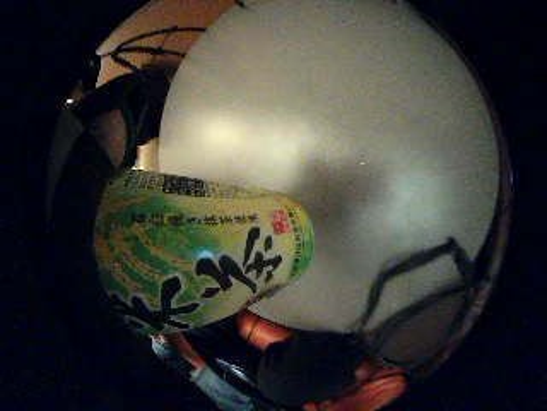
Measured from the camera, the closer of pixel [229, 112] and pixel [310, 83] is pixel [310, 83].
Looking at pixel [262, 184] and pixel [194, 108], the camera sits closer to pixel [262, 184].
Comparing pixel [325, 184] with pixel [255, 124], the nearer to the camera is pixel [325, 184].
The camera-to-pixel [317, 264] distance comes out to 12.7 cm.
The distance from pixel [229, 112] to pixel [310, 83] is 11.3 cm.
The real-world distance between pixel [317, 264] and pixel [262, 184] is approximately 10.9 cm.
